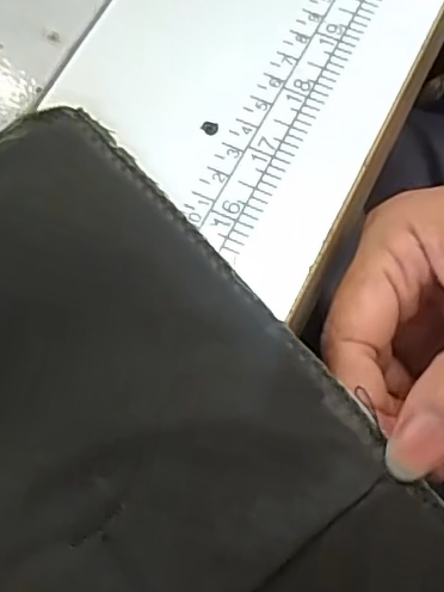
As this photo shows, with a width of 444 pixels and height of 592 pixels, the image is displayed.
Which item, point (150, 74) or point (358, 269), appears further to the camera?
point (150, 74)

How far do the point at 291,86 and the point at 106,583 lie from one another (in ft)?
0.523

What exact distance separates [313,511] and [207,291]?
2.67 inches

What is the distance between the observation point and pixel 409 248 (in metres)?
0.192

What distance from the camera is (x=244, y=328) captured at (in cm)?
18.6

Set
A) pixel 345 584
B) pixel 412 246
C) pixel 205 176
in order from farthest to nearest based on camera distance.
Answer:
pixel 205 176 → pixel 412 246 → pixel 345 584

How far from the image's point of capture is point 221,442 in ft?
0.570

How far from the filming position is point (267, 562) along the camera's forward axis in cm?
16.0

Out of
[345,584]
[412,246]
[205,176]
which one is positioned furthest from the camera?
[205,176]

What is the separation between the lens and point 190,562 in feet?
0.525

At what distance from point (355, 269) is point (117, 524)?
0.317 ft

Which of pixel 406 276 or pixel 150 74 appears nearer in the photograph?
pixel 406 276

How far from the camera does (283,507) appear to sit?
166mm

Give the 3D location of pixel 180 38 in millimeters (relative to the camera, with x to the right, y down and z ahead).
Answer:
(-13, -86, 234)

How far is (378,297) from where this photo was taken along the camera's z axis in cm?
19.0

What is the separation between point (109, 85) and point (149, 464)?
126 mm

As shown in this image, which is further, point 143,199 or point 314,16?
point 314,16

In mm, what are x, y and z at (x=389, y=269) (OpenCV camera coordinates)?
(50, -8, 192)

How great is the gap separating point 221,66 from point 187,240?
0.066 metres

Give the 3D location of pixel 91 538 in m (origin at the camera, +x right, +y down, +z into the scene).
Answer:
(-0.032, 0.060, 0.165)

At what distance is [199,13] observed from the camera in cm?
23.7

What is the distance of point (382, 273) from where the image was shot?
0.191 meters

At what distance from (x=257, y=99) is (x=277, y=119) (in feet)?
0.035
